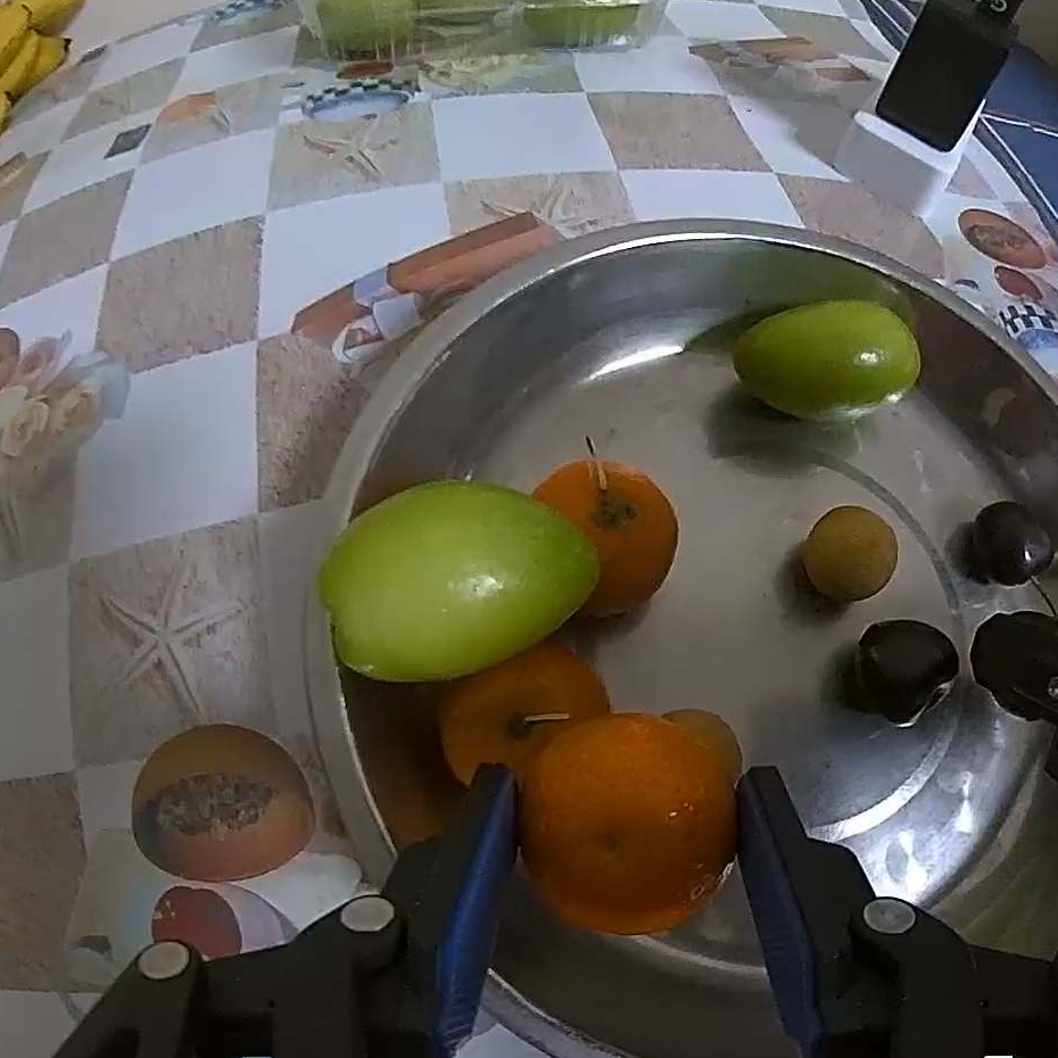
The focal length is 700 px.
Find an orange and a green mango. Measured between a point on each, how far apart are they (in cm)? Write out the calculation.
Orange: at (628, 832), depth ≈ 10.5 cm
Green mango: at (445, 580), depth ≈ 12.1 cm
Offset across the image ≈ 5.1 cm
Depth offset = 12.1 − 10.5 = 1.6 cm
Total distance = √(offset across the image² + depth offset²) = √(5.1² + 1.6²) = 5.3 cm
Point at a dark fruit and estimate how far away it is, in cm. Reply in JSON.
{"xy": [906, 662], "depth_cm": 16.3}
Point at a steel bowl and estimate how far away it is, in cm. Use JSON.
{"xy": [603, 339], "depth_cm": 19.0}
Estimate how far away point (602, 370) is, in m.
0.194
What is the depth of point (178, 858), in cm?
14.2
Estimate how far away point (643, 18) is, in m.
0.243
